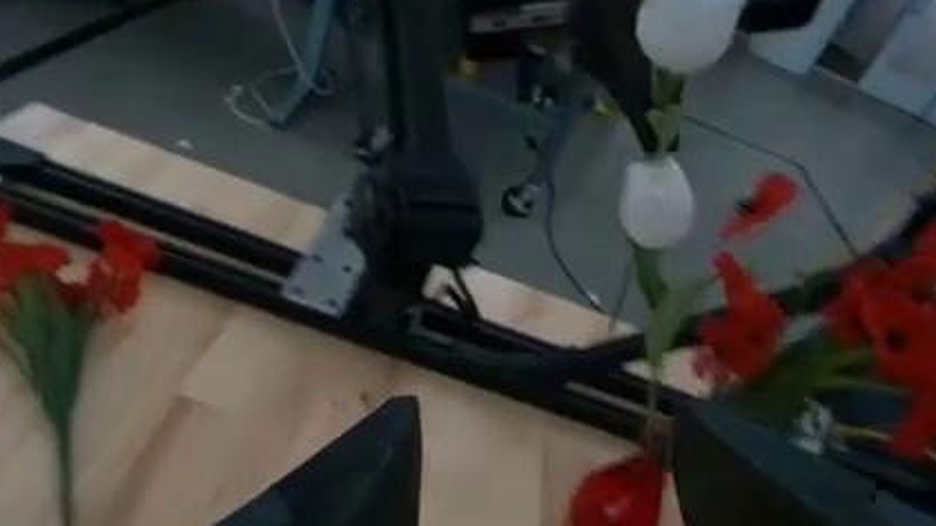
> Which of the gripper's sides, right or left, faces the white bloom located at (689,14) from the wrist camera's view?
right
> Suppose the gripper grabbed at its current spot and missed the white bloom; from the camera's view, was the white bloom to the left or right of the miss?
right
> Does the red vase fail to be farther from the camera than the white bloom?
no
> If the lens is focused on the red vase, should I tell the photographer to turn the focus farther or nearer to sharpen the white bloom?
nearer
